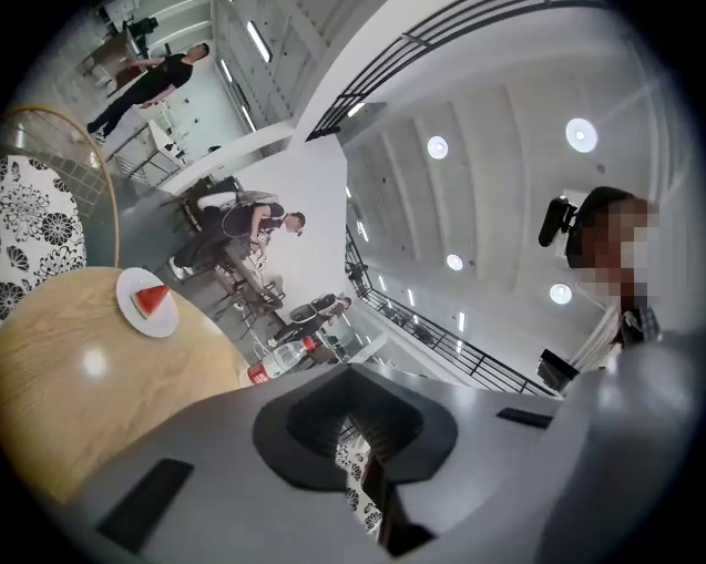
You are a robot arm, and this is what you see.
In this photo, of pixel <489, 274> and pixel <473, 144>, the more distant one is pixel <489, 274>.
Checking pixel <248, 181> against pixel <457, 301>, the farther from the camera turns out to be pixel <457, 301>.
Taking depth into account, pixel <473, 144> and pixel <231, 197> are 4.8m apart.
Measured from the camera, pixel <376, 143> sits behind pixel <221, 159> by 3.0m.
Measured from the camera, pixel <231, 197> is 1.2m away.
